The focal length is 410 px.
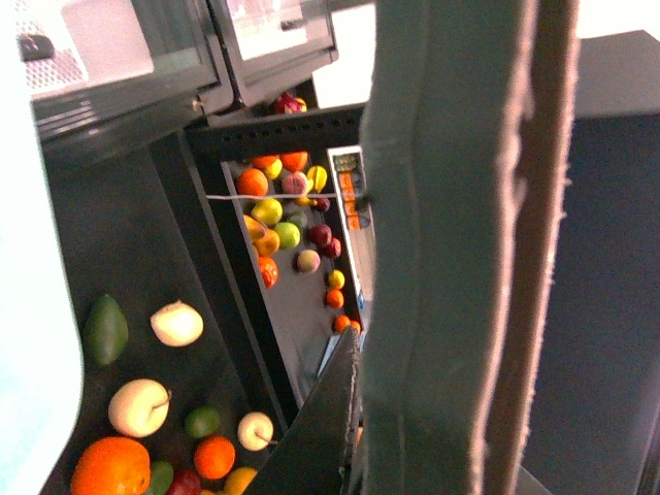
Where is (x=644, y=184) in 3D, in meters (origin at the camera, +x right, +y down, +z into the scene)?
(0.166, -0.035, 0.215)

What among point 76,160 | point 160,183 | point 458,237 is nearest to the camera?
point 458,237

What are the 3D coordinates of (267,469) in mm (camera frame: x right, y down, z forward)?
(-9, 33, 62)

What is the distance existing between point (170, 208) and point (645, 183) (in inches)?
28.91

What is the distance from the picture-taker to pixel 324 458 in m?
0.07

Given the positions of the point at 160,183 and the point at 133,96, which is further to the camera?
the point at 160,183

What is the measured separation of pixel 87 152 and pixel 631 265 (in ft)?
1.59

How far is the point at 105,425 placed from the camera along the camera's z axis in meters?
0.62

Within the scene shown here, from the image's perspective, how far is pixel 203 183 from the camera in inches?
32.93

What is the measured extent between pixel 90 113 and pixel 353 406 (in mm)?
487

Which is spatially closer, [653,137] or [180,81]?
[653,137]

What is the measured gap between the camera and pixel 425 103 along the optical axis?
0.185ft

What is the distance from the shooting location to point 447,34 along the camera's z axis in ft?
0.18

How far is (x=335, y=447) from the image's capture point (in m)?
0.07

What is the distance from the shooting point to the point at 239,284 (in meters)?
0.97

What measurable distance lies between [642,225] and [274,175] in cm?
102.4

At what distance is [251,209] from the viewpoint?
1069mm

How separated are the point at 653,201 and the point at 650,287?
0.180ft

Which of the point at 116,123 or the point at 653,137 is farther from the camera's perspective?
the point at 116,123

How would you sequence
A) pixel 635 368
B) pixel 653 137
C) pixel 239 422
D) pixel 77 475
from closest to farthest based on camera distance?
pixel 653 137 < pixel 635 368 < pixel 77 475 < pixel 239 422

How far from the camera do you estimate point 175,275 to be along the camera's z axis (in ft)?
2.58

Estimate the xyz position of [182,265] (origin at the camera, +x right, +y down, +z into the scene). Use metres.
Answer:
(-0.288, 0.028, 0.804)

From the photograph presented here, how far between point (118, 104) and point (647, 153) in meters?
0.51
